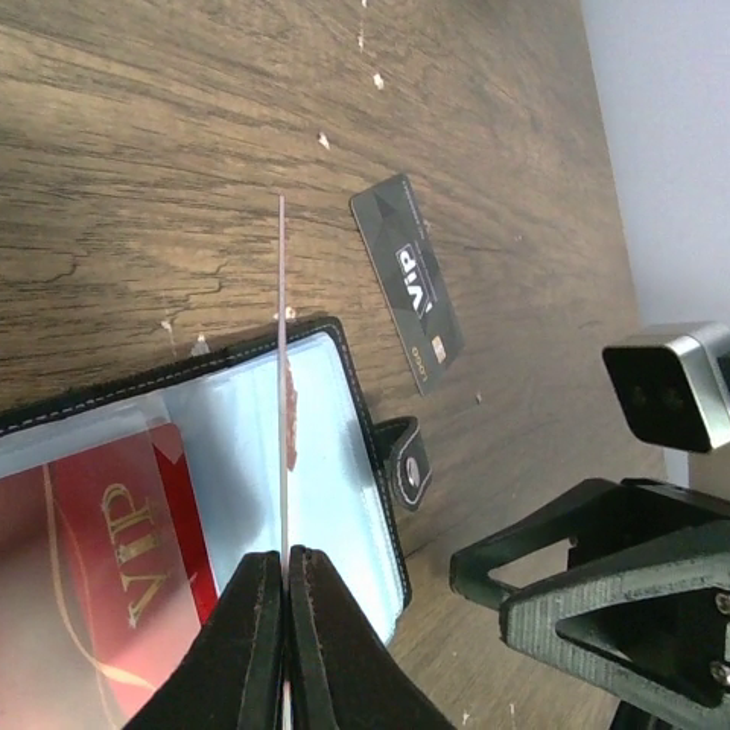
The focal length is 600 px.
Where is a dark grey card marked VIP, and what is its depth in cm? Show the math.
Location: (385, 209)
Edge pixels: (377, 186), (443, 372)
Span in the image = √((443 - 377)² + (372 - 186)²) = 197 px
True span ≈ 8.5 cm
Depth = focal length × true span / span in the image = 600 × 8.5 / 197 = 25.9 cm
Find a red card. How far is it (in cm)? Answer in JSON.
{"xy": [81, 554], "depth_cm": 11.4}
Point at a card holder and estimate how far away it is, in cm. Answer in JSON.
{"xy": [216, 396], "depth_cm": 14.6}
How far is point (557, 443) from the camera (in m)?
0.37
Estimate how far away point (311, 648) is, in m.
0.07
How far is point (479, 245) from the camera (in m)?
0.32
